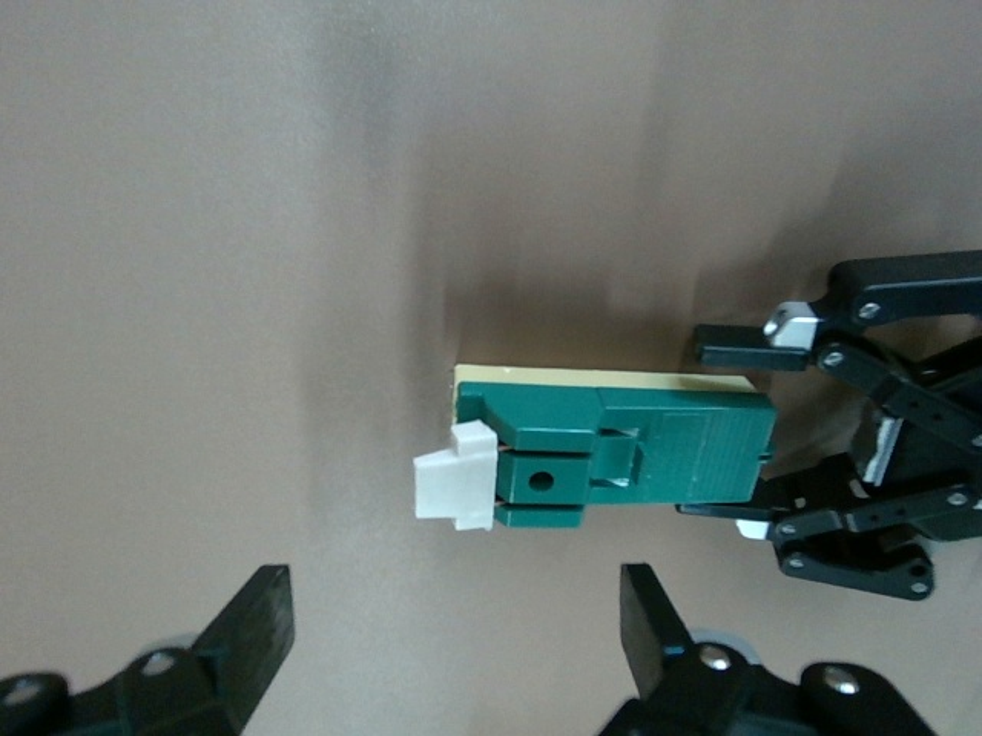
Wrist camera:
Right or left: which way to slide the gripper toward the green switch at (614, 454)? Right.
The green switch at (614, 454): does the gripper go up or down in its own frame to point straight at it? Up.
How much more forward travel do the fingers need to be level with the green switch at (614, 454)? 5.0 centimetres.
